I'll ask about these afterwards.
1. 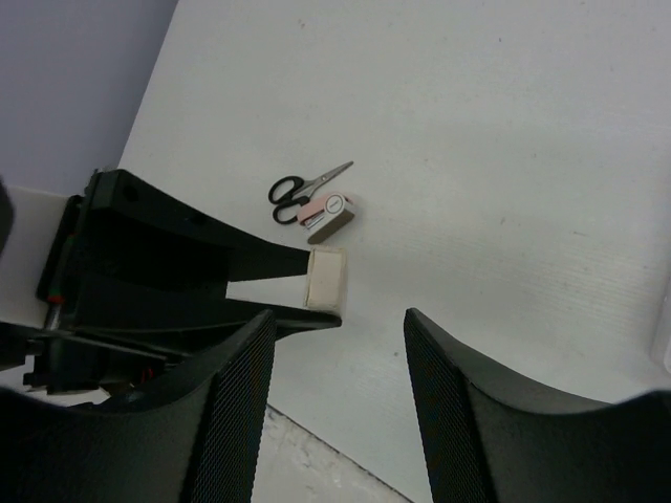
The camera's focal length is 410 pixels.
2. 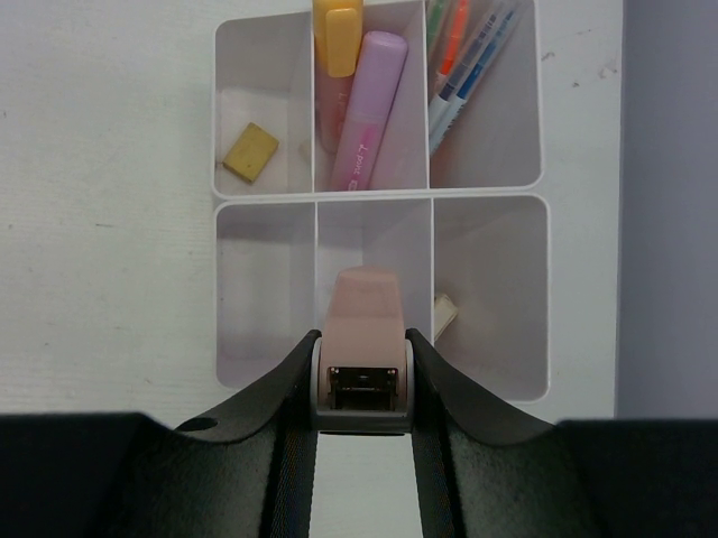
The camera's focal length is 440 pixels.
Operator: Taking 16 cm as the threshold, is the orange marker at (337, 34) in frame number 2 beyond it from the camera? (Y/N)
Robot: Y
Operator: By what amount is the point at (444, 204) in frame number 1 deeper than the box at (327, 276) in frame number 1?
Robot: approx. 20.8 cm
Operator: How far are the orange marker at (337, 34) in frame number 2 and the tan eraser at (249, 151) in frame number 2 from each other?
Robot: approx. 10.0 cm
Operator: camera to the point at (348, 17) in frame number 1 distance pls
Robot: approx. 50.8 cm
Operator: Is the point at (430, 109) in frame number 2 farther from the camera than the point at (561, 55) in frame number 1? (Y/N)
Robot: N
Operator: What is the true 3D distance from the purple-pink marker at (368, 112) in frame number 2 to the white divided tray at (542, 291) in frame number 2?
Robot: approx. 13.3 cm
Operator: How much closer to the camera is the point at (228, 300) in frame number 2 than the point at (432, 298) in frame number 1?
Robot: 11.0 cm
